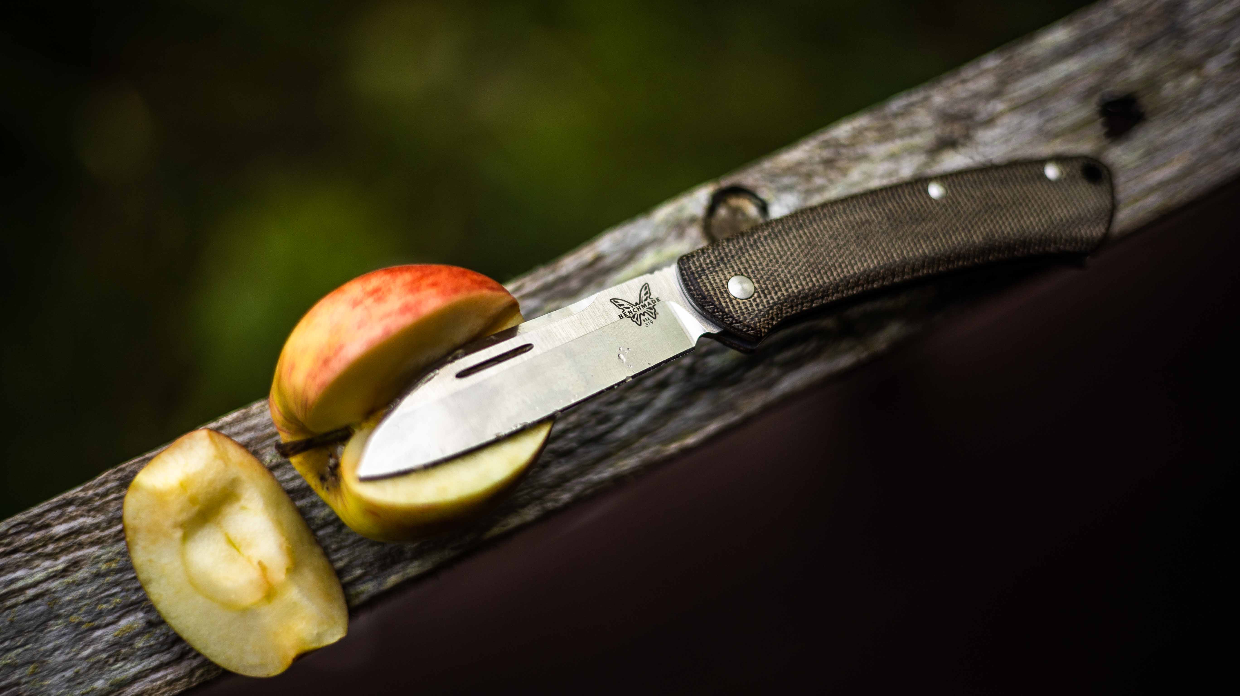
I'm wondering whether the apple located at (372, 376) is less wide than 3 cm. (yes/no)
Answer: No
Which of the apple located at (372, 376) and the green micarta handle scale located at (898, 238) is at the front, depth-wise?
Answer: The apple is the nearer one.
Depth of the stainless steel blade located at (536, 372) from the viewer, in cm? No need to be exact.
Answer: Roughly 14 cm from the viewpoint.
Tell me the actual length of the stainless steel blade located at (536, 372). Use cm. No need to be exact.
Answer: About 7 cm, I think.
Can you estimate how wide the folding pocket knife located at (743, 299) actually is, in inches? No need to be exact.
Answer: Somewhere near 1 in.
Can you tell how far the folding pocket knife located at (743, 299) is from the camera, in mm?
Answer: Around 151 mm.
